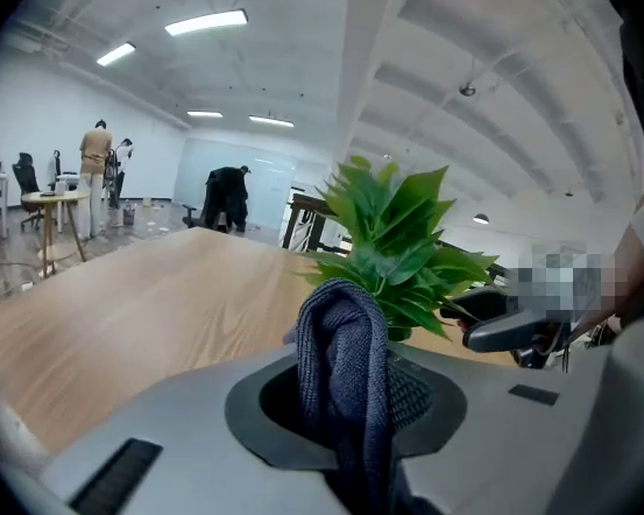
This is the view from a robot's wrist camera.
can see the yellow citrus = no
